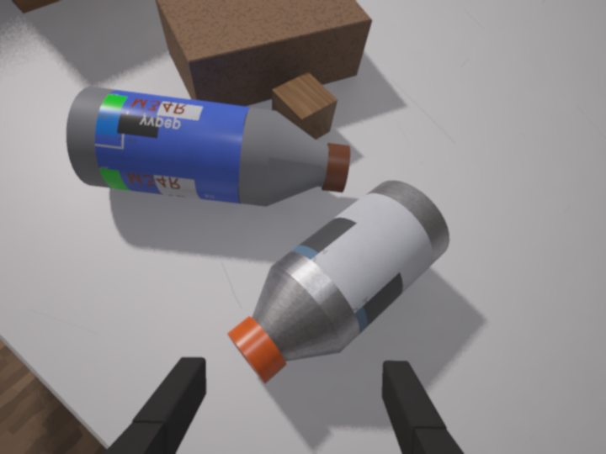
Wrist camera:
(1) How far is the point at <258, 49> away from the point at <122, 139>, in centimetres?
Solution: 11.1 centimetres
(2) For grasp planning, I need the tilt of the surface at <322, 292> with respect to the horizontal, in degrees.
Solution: 7°
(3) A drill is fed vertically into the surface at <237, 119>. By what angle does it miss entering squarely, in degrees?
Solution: 5°
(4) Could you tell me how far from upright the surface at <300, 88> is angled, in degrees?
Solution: 90°
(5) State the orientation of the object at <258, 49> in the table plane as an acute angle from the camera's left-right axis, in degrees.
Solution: 27°
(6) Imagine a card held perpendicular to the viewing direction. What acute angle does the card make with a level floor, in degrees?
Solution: 27°
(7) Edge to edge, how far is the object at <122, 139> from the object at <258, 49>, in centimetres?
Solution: 2.2 centimetres
